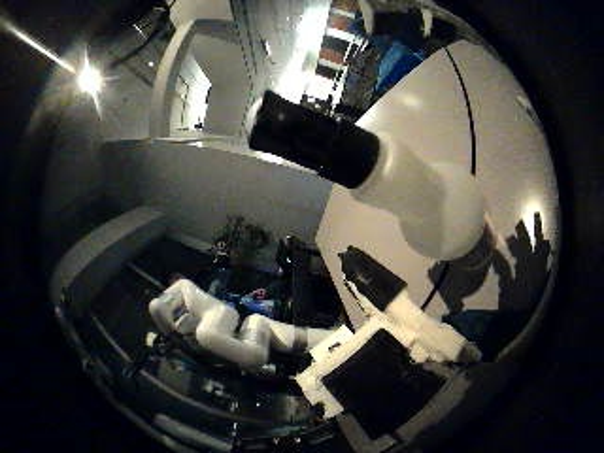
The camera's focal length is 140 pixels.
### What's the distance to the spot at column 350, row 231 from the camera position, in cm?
53.2cm.

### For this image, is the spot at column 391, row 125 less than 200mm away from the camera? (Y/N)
N.

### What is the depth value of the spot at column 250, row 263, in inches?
102.4in.

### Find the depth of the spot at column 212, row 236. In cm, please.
237.9cm.

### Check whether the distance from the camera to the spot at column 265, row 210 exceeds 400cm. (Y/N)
N.

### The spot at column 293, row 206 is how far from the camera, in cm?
203.6cm.

